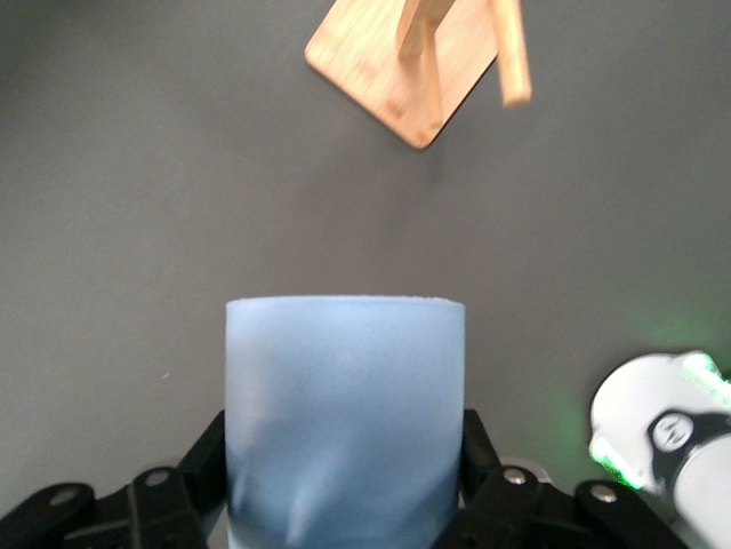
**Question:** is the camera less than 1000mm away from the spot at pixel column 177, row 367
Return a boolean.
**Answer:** True

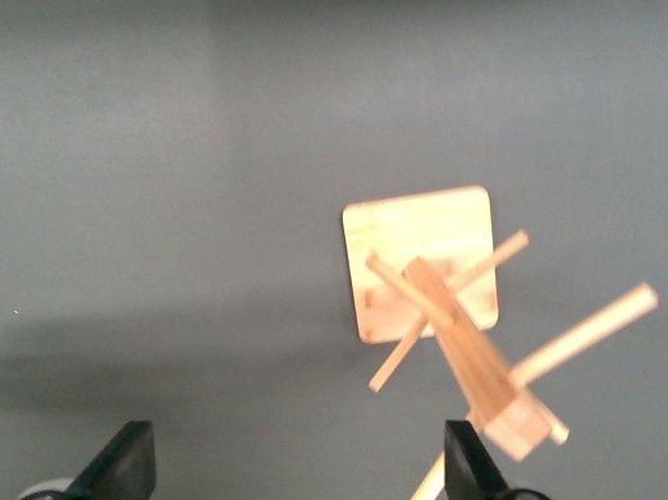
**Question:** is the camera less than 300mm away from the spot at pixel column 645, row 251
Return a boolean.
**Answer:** False

